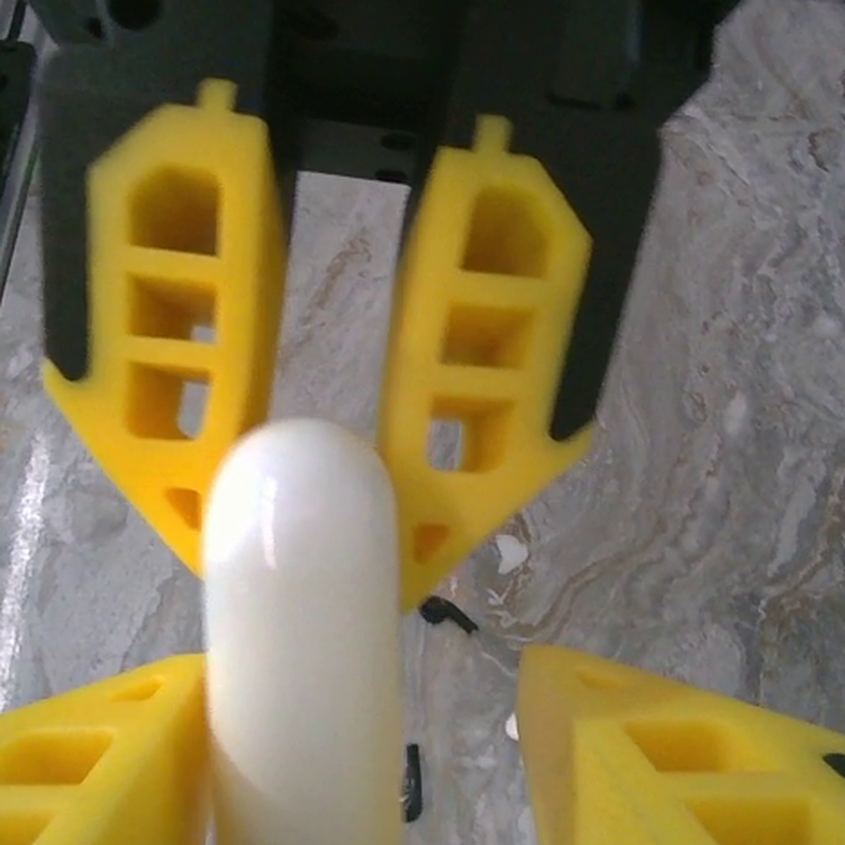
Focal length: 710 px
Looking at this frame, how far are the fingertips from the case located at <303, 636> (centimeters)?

2.5 centimetres

